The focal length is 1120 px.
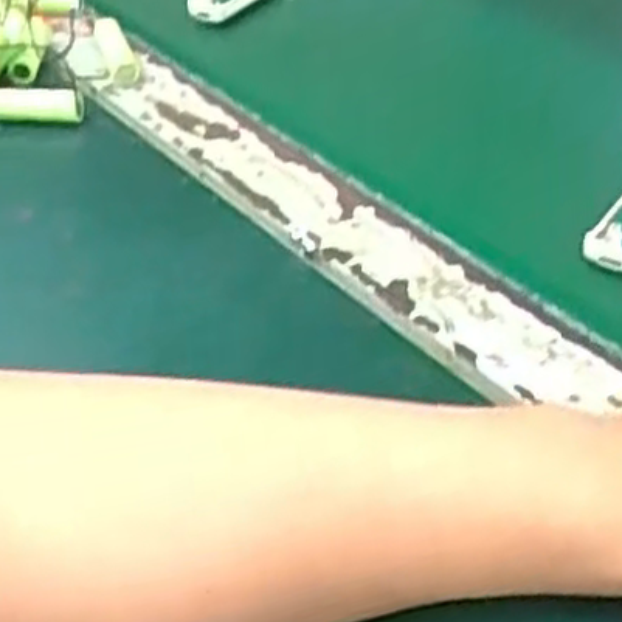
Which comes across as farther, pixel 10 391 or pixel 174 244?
pixel 174 244

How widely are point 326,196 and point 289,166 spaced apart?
3.1cm

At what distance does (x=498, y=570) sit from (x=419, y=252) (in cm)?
18.0

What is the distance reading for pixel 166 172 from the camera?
49.4 centimetres

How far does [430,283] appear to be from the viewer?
43.0 cm

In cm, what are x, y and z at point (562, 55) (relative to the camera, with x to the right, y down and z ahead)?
(17.5, -17.8, 80.5)

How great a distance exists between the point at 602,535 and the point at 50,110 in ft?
1.136

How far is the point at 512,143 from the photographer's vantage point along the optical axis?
851 millimetres

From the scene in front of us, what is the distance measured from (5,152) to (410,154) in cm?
38.3

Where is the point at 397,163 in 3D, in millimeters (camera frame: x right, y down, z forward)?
(64, -108, 838)

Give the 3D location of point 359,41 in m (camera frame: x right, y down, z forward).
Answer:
(0.031, -0.175, 0.740)

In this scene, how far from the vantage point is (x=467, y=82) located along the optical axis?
809 millimetres

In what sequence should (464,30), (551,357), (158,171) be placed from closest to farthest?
(551,357) < (158,171) < (464,30)

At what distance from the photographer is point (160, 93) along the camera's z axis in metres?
0.554

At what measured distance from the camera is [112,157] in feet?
1.662

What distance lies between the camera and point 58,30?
23.82 inches

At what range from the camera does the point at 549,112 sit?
2.727 feet

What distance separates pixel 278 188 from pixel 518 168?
0.414m

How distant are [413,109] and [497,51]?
69mm

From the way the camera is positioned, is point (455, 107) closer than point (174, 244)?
No

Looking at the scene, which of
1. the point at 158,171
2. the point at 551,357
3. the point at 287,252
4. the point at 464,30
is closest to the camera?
the point at 551,357

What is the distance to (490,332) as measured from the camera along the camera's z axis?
0.410m

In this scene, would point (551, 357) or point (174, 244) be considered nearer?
point (551, 357)
